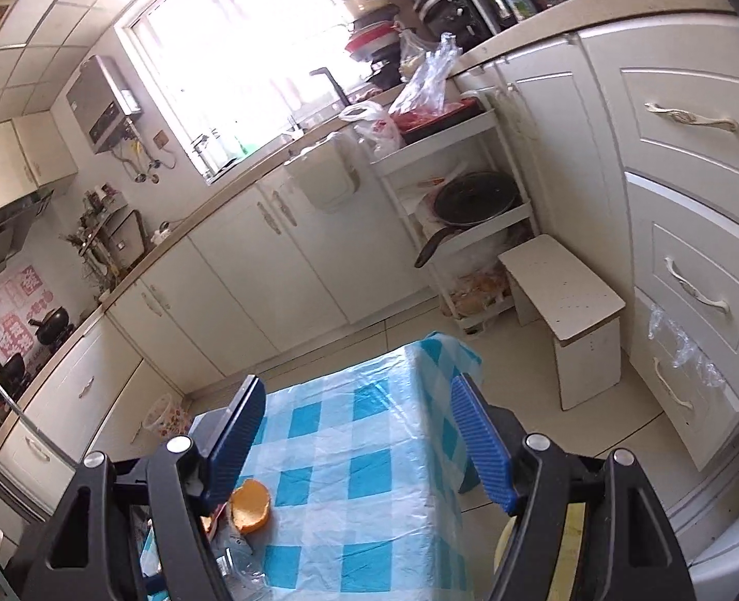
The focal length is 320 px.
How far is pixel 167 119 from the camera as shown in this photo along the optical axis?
4.128 ft

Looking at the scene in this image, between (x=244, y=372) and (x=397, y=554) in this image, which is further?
(x=244, y=372)

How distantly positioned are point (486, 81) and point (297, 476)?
2.962ft

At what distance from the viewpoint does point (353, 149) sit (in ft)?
2.916

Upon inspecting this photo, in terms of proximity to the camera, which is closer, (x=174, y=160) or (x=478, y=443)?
(x=478, y=443)

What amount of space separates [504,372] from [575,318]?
0.340 meters

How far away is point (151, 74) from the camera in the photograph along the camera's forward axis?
1154mm

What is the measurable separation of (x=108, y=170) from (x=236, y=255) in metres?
1.258

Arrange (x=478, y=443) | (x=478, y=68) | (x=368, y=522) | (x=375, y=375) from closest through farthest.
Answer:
(x=478, y=443) < (x=368, y=522) < (x=375, y=375) < (x=478, y=68)

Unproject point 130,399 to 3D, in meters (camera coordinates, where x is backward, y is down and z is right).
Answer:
(-1.179, 0.491, -1.167)

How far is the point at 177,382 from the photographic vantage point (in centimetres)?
147.6

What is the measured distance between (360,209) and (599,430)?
37.48 inches

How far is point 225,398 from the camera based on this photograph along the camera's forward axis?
1.420 metres

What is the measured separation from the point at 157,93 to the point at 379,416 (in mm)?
1950

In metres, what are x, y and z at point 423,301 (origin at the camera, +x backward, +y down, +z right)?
(-1.236, 0.004, 0.213)

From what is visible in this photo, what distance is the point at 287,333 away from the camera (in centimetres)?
131.6

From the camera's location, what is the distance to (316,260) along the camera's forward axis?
1134 mm

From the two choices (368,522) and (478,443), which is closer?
(478,443)

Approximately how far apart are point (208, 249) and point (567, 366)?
1.217 meters

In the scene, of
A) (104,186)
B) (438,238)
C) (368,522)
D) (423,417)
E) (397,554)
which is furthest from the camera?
(104,186)

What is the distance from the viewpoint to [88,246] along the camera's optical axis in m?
1.409

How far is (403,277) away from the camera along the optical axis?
117.5 centimetres

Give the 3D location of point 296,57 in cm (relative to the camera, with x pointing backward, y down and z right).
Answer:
(-122.6, -122.1, -35.8)
